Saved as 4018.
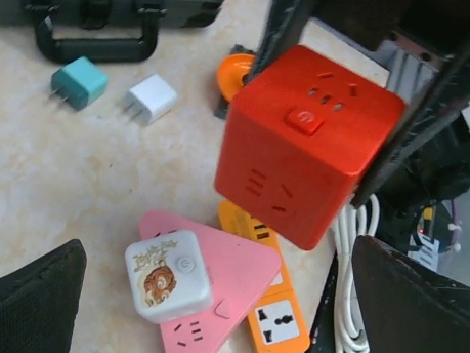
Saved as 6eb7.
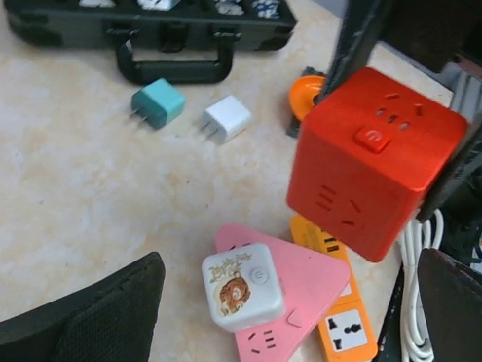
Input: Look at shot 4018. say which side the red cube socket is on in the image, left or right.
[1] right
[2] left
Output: [1] right
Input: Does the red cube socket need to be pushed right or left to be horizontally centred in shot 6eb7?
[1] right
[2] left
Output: [2] left
